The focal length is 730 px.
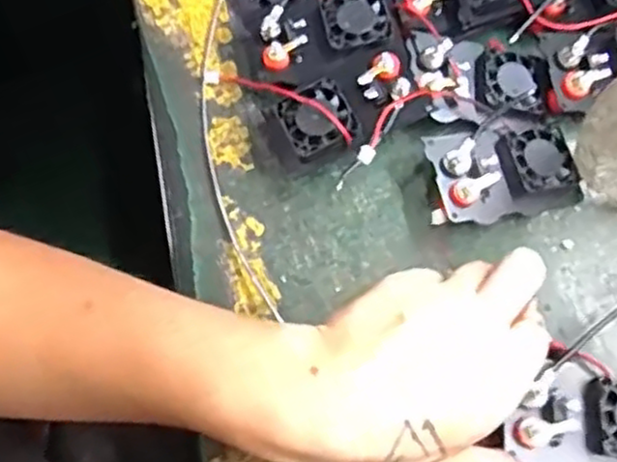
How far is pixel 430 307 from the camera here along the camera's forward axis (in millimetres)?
332

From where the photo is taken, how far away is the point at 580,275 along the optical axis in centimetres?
42.8

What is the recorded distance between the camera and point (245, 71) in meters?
0.460

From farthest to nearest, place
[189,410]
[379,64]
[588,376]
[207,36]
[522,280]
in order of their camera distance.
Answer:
[207,36] > [379,64] > [588,376] > [522,280] > [189,410]

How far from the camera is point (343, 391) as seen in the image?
1.002 feet

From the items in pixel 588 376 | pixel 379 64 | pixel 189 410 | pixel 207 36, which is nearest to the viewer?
pixel 189 410

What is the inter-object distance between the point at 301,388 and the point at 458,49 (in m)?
0.254

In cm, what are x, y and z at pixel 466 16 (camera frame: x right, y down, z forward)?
(10.0, -13.6, 45.8)

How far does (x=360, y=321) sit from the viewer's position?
326 mm

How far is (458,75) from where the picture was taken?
1.450 ft

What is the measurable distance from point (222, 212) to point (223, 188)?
0.59 inches

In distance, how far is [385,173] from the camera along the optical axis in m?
0.449

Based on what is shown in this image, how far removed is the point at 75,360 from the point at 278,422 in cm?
8.8

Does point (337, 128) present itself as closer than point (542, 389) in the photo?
No

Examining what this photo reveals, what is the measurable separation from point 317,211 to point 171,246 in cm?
9.0

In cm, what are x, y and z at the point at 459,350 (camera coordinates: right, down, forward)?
(6.7, 5.3, 32.6)

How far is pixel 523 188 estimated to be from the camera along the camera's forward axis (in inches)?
16.72

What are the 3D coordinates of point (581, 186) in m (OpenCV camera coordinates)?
(0.166, -0.027, 0.444)

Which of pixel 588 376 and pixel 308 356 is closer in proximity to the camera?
pixel 308 356

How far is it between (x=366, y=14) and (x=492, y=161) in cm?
12.1

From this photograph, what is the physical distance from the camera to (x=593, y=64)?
0.444 m

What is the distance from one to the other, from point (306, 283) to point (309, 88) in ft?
0.380

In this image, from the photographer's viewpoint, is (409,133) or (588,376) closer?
(588,376)
